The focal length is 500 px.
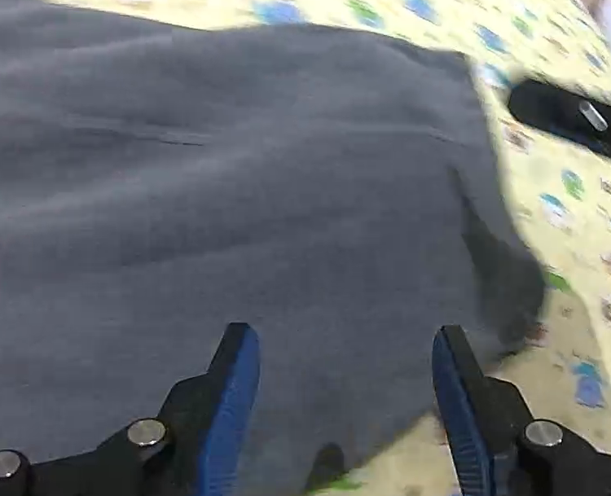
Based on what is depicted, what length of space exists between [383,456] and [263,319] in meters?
0.09

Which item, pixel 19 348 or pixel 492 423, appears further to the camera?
pixel 19 348

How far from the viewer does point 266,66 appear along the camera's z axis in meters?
0.22

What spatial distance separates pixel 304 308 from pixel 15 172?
0.13 meters

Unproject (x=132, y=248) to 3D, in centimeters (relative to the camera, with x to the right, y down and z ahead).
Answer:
(-6.4, 0.1, 17.8)

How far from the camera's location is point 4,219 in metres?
0.16

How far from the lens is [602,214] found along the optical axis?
1.206 ft

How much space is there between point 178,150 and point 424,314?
0.13m

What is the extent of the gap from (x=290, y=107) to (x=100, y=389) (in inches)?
5.58

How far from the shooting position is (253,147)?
0.20m

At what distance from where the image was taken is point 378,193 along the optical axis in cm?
22.3

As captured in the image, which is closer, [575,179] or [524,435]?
[524,435]

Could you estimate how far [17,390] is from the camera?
0.504ft

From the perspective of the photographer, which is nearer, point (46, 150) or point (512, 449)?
point (512, 449)

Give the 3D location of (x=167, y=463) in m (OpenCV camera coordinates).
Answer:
(-0.023, 0.035, 0.073)

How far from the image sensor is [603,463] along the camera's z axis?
0.07m

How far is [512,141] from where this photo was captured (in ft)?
1.15
